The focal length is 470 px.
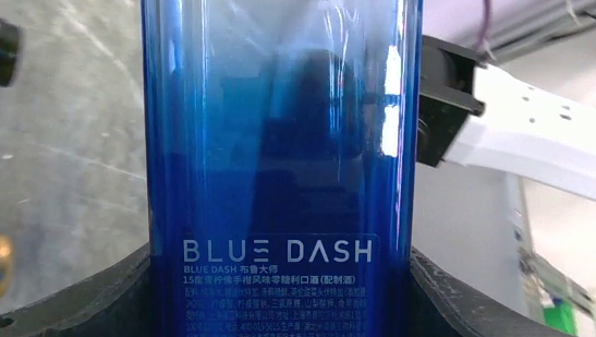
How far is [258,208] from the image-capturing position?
0.324ft

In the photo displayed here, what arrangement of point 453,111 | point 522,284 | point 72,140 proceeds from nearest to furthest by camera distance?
point 72,140 → point 453,111 → point 522,284

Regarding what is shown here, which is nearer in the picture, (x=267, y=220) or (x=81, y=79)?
(x=267, y=220)

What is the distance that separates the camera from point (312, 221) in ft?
0.33

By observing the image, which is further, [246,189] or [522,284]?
[522,284]

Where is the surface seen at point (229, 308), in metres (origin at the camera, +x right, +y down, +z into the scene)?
(-0.015, 0.030, 0.101)

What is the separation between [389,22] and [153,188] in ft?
0.20

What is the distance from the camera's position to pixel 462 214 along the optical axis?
2.031 feet

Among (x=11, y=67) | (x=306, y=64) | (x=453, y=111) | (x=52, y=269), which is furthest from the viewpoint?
(x=453, y=111)

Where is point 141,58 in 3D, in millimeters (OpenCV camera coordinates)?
(-107, -75, 325)

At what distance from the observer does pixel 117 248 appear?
0.27m

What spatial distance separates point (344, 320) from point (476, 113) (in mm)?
238

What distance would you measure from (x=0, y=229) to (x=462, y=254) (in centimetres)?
50.5

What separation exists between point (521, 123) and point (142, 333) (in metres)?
0.28

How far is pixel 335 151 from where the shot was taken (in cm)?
9.8

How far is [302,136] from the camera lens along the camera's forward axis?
0.320 ft

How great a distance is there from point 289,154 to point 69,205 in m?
0.21

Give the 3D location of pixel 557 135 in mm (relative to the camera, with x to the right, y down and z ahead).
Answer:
(174, -22, 310)

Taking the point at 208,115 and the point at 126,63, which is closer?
the point at 208,115

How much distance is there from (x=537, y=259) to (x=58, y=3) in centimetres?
71.9

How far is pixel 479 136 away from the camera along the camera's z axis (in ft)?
1.03

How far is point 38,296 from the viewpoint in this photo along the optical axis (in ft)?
0.78

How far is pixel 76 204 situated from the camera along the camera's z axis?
265 millimetres
